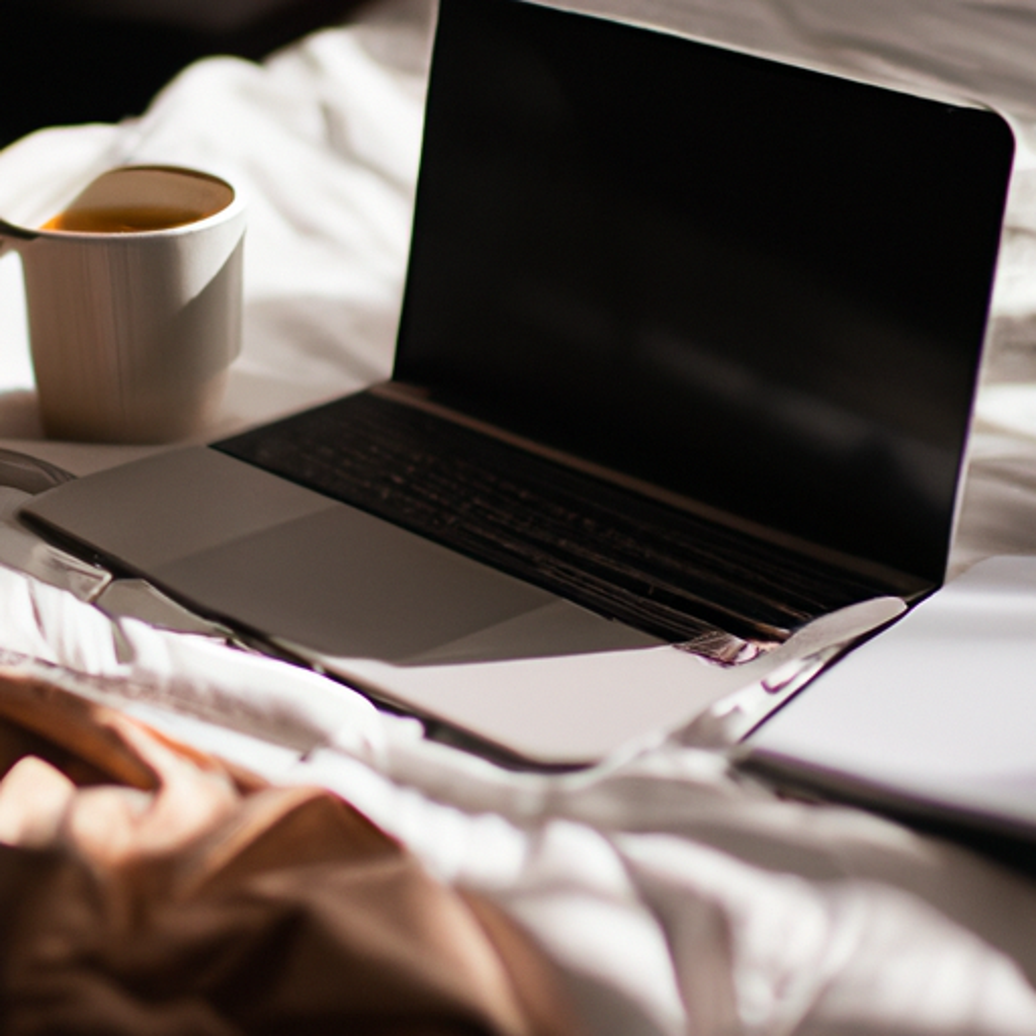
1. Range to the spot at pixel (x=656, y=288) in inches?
28.2
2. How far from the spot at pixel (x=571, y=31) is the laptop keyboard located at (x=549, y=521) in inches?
7.4
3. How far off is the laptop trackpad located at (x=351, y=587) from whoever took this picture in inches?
25.0
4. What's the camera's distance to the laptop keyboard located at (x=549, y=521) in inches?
27.2
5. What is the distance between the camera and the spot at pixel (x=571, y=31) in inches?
28.3
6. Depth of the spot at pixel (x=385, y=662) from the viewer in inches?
23.5
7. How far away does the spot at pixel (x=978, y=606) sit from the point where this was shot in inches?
24.6
